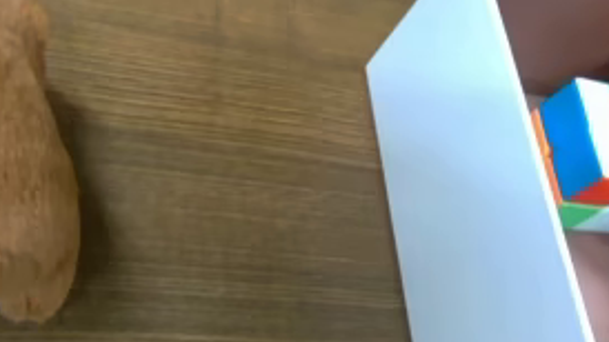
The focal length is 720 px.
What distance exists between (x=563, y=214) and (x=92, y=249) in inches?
7.94

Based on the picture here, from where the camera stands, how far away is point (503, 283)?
236 mm

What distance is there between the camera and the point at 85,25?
11.74 inches

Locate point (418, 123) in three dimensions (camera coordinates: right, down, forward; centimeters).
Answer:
(4.5, -1.9, 29.3)

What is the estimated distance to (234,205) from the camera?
0.286 metres

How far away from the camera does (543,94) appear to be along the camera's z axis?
14.37 inches

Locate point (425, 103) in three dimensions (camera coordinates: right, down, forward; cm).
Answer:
(4.7, -2.7, 28.9)

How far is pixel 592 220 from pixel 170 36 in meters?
0.206

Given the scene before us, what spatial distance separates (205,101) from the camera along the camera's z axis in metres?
0.304

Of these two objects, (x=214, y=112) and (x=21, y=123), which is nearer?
(x=21, y=123)

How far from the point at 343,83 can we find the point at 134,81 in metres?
0.098

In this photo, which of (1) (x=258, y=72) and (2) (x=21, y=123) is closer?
(2) (x=21, y=123)

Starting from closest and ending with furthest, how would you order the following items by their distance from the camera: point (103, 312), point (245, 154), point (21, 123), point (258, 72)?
1. point (21, 123)
2. point (103, 312)
3. point (245, 154)
4. point (258, 72)

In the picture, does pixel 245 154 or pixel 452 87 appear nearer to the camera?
pixel 452 87

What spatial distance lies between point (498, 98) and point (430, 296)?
0.261 ft

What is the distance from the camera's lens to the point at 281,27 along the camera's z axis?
0.340 m

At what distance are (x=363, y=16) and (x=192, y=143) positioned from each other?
0.123m

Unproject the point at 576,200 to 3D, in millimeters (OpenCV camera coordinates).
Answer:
(114, 13, 314)

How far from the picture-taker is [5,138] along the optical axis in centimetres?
17.8

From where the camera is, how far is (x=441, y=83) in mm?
279

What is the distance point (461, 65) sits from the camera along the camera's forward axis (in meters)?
0.267

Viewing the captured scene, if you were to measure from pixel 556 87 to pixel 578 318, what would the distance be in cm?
18.3

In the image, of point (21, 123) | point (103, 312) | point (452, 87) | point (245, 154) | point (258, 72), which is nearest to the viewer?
point (21, 123)
